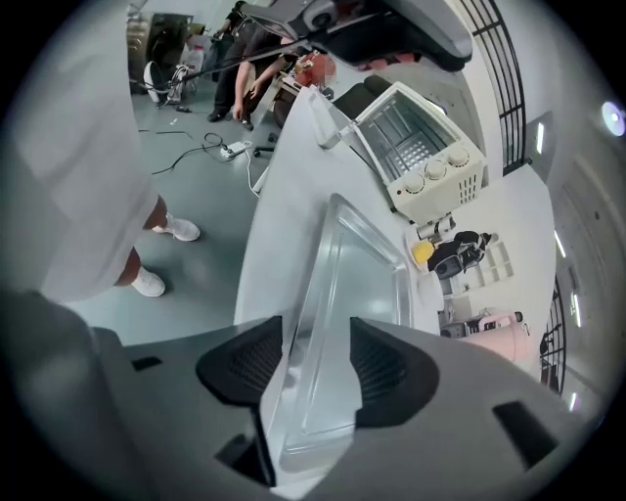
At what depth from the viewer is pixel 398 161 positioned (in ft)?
1.901

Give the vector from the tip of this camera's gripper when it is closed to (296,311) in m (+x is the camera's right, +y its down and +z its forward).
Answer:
(-0.009, 0.006, 0.018)

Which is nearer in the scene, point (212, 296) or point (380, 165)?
point (380, 165)

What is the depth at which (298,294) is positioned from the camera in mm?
133

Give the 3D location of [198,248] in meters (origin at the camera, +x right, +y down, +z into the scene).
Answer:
(-0.633, 0.014, 0.680)

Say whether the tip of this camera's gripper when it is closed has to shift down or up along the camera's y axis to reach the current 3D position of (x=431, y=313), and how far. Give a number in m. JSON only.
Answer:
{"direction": "down", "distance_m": 0.156}

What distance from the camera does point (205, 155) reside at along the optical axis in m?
0.854

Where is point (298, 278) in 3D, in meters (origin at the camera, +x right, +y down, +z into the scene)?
(-0.015, 0.031, 0.138)

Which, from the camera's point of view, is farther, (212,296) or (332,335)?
(212,296)

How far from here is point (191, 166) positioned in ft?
2.517

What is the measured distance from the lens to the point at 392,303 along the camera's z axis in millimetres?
225

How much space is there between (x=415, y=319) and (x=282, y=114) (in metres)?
1.371

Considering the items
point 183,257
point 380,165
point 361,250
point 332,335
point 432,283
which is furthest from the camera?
point 183,257

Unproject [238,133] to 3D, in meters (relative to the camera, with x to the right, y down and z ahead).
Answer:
(-0.720, -1.059, 1.102)

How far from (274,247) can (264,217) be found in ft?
0.102

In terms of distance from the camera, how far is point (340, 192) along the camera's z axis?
0.810ft

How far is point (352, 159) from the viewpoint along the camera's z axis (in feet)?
1.157

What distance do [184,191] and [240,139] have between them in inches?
29.63

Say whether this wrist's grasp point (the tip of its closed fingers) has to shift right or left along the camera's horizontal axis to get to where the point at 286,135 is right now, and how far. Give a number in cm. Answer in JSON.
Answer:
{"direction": "left", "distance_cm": 4.1}

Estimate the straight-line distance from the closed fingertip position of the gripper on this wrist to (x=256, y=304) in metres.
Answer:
0.039

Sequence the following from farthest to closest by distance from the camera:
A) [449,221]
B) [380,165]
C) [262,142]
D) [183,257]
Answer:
[449,221] → [262,142] → [183,257] → [380,165]

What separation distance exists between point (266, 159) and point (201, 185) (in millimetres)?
629

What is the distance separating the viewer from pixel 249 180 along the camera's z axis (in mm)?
1018

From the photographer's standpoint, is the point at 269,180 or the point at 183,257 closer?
the point at 269,180

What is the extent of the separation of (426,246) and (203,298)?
0.964 metres

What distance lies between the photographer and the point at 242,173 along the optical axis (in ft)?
3.266

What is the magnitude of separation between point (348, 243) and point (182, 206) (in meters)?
0.975
